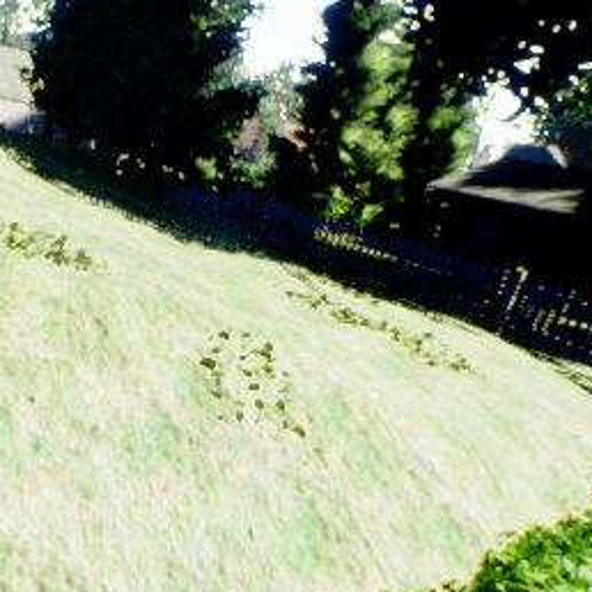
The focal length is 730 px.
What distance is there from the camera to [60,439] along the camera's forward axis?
5459mm

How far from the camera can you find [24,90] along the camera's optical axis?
65534mm

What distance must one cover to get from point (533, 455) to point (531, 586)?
5.60 metres

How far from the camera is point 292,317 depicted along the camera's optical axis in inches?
373

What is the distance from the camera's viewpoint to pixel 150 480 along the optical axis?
5577mm

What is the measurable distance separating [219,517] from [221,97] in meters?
38.4

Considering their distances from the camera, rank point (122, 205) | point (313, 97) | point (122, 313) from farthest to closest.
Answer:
point (313, 97)
point (122, 205)
point (122, 313)

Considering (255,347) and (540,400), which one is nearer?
(255,347)

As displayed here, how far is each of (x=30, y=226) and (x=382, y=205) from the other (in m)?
39.6

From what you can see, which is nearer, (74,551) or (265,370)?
(74,551)

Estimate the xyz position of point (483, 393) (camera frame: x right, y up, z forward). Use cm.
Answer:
(232, -130, 1014)

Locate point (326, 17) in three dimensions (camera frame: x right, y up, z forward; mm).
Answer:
(1260, 14976, 42201)

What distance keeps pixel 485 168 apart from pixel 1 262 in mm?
38186

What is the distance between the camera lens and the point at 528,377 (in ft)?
40.9

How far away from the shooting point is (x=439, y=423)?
8.45 metres

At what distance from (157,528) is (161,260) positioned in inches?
193

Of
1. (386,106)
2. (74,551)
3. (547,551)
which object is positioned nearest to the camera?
(547,551)

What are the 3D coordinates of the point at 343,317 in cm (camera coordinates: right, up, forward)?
(58, -34, 1069)

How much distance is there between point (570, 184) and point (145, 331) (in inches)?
1409

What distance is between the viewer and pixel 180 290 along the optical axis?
844 centimetres

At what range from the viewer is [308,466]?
666 cm

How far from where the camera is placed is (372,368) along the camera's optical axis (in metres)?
8.91

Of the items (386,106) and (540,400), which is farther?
(386,106)
